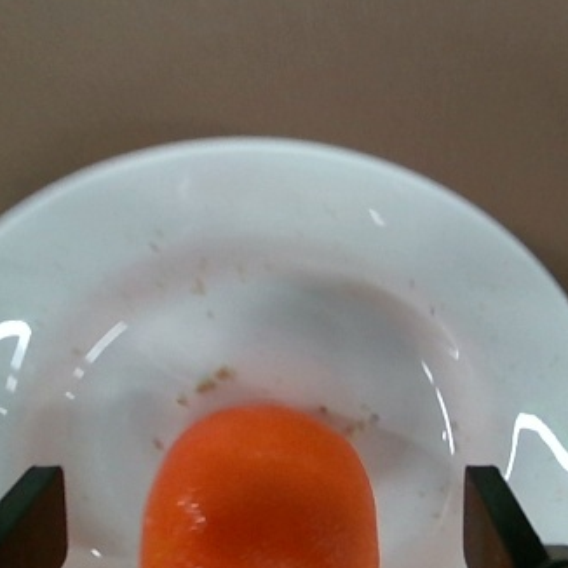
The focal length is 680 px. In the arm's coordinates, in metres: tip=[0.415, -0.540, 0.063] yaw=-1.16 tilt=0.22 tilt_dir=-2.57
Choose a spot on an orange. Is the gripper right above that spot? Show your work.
Orange: at (258, 540)
Going straight down, the gripper lands at: (268, 416)
Error right in the image: about -0.003 m
Error up in the image: about -0.018 m
Image right, in the arm's axes = (cos(yaw), sin(yaw)) = (cos(-1.16), sin(-1.16)) = (0.399, -0.917)
Image up, in the arm's axes = (-sin(yaw), cos(yaw)) = (0.917, 0.399)
Move = error right * image right + error up * image up = -0.003 * (0.399, -0.917) + (-0.018) * (0.917, 0.399) = (-0.018, -0.004) m
New position = tip + move = (0.415, -0.540) + (-0.018, -0.004) = (0.397, -0.544) m
Length of the move = sqrt((-0.018)^2 + (-0.004)^2) = 0.018 m
Lined up (within 0.02 m)? 0.018 < 0.02, so yes
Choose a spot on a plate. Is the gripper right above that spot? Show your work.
Plate: at (185, 279)
Going straight down, the gripper lands at: (268, 416)
Error right in the image: about -0.026 m
Error up in the image: about 0.029 m
Image right, in the arm's axes = (cos(yaw), sin(yaw)) = (cos(-1.16), sin(-1.16)) = (0.399, -0.917)
Image up, in the arm's axes = (-sin(yaw), cos(yaw)) = (0.917, 0.399)
Move = error right * image right + error up * image up = -0.026 * (0.399, -0.917) + 0.029 * (0.917, 0.399) = (0.016, 0.035) m
New position = tip + move = (0.415, -0.540) + (0.016, 0.035) = (0.431, -0.505) m
Length of the move = sqrt(0.016^2 + 0.035^2) = 0.038 m
Lined up (within 0.02 m)? 0.038 >= 0.02, so no
